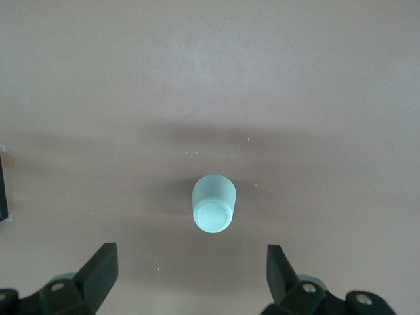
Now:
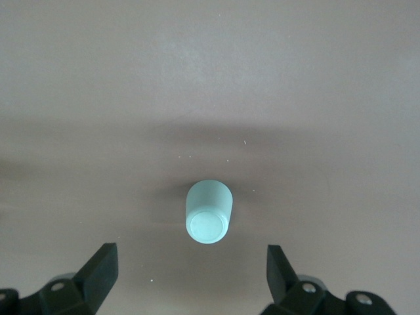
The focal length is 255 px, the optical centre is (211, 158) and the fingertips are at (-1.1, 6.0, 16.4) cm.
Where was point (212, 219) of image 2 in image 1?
[217, 210]
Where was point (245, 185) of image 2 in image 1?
[247, 180]
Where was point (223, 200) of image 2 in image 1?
[228, 193]
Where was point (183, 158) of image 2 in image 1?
[190, 154]
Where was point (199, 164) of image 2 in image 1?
[205, 159]
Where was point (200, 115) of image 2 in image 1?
[207, 113]
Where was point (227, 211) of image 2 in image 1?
[231, 203]
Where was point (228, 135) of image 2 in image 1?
[232, 133]
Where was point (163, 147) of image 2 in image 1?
[171, 144]
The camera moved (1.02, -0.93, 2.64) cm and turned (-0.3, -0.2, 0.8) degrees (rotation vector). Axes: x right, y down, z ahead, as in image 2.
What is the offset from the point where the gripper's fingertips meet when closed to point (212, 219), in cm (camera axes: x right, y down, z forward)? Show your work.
Same point in image 1: (217, 210)
Lens distortion: small, but the point shifts too little to triangulate reliably
Depth by eye ≈ 33.3 cm
Right of the camera = (x - centre x) · depth / focal length = (212 - 211) · 33.3 / 255 = 0.1 cm
Down from the camera = (y - centre y) · depth / focal length = (219 - 158) · 33.3 / 255 = 8.0 cm
From the fingertips = (right, down, depth) - fingertips = (0.1, 8.0, 33.3) - (-1.1, 6.0, 16.4) = (1.2, 2.0, 16.9) cm
If I closed now, would that point be between the fingertips? no
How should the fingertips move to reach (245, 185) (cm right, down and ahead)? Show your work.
Same point in image 1: (247, 180)
Lens distortion: small
With the camera's turn undone = (247, 180) rotated by (0.3, 0.2, -0.8) degrees = (248, 178)
Shift in y = 178 - 185 = -7 px, too small to triangulate
Depth by eye ≈ 41.0 cm
Right of the camera = (x - centre x) · depth / focal length = (245 - 211) · 41.0 / 255 = 5.5 cm
Down from the camera = (y - centre y) · depth / focal length = (185 - 158) · 41.0 / 255 = 4.3 cm
From the fingertips = (right, down, depth) - fingertips = (5.5, 4.3, 41.0) - (-1.1, 6.0, 16.4) = (6.6, -1.7, 24.6) cm
If I closed now, would that point be between the fingertips? no
